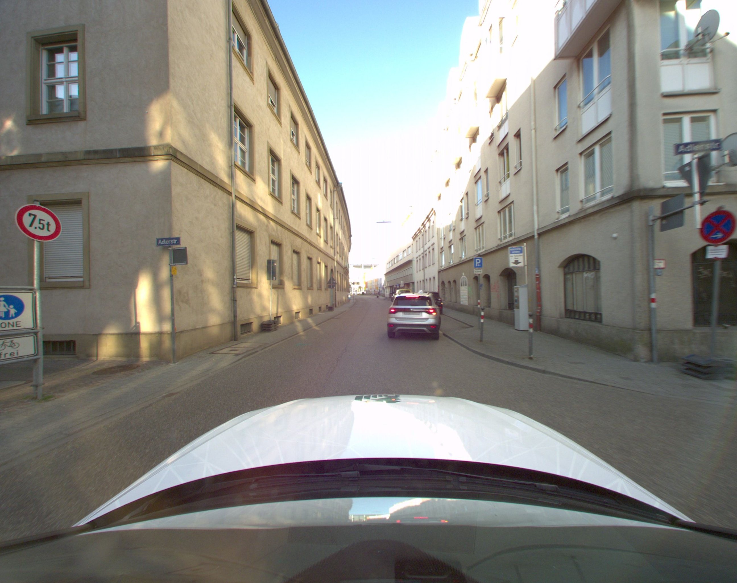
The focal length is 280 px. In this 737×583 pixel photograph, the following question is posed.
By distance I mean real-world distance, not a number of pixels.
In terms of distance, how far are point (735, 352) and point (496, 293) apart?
8.01 m

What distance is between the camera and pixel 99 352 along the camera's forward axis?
6911 millimetres

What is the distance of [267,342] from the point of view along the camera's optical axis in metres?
8.71

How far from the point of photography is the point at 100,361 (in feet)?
21.7

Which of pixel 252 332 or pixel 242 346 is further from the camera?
pixel 252 332

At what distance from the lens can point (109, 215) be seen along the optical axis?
694 cm

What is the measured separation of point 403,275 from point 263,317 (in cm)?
4174

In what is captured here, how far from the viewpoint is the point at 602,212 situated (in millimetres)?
6886

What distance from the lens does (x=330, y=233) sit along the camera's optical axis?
2721 cm

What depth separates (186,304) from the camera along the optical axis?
23.9 feet

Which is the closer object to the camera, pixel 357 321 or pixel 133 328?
pixel 133 328

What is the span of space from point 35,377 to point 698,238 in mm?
13032

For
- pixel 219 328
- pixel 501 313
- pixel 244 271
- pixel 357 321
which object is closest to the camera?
pixel 219 328

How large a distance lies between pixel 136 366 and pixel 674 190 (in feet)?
40.1

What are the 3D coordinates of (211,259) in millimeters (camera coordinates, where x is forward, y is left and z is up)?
(8313, 4902, 897)

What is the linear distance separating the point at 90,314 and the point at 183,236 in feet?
9.98

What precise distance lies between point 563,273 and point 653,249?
2799 millimetres

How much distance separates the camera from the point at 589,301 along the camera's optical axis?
7.74 metres

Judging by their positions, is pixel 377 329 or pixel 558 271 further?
pixel 377 329

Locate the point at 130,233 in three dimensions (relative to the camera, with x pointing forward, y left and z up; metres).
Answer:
(6.90, 6.09, 1.39)

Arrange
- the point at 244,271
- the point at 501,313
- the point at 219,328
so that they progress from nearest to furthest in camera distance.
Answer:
the point at 219,328
the point at 244,271
the point at 501,313

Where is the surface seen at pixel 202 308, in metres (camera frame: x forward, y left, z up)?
(7.86, 4.90, -0.53)

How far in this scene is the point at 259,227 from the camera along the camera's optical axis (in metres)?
11.5
